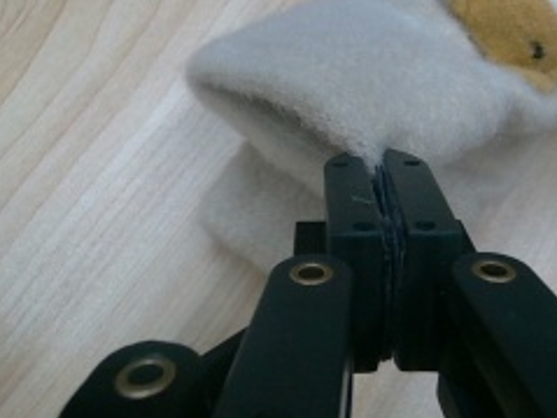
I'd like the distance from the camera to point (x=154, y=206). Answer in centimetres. 16.6 centimetres
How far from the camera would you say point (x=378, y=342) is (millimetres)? 84 millimetres
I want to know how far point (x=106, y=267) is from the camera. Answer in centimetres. 15.9 centimetres
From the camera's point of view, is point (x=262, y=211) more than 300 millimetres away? no
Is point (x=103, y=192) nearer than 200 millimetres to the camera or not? yes
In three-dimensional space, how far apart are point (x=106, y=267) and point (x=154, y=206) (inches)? 0.9 inches
